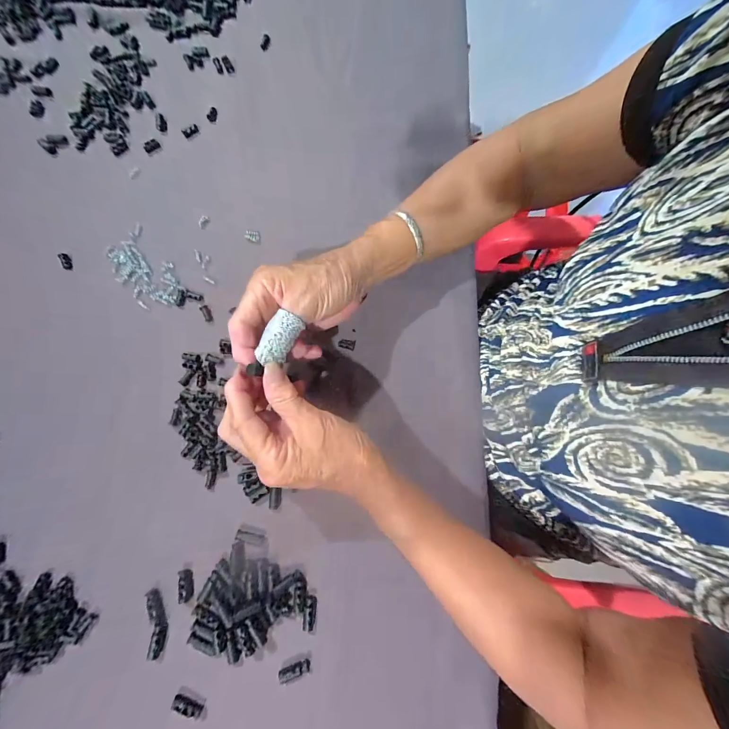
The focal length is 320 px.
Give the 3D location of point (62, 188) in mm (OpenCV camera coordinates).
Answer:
(-439, -255, 465)

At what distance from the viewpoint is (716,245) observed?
16.1cm

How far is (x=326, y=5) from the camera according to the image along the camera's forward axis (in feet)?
2.141

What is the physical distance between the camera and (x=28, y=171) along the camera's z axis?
1.455ft

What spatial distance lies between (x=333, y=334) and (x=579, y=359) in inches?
8.32

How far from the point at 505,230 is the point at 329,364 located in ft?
0.888

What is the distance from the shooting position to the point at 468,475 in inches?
12.15

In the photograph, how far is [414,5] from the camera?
27.57 inches

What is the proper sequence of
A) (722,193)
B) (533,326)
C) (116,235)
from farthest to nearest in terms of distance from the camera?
(116,235), (533,326), (722,193)

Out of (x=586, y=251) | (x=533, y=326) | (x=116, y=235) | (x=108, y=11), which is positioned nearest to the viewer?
(x=586, y=251)

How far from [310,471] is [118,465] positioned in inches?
21.76

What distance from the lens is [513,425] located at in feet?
0.974

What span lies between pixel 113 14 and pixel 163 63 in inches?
3.71

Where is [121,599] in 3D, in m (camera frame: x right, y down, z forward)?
(-0.346, 0.334, 0.456)

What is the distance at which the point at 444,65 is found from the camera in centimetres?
87.5

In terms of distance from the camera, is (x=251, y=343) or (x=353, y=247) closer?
(x=251, y=343)

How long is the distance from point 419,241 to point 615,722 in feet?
1.168

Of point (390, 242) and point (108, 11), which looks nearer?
point (390, 242)

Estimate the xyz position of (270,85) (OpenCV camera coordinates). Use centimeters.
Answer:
(-12.9, -38.4, 44.2)

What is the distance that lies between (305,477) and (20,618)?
0.271m

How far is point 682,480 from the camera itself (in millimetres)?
161

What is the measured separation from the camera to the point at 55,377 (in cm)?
57.0

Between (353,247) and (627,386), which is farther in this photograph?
(353,247)
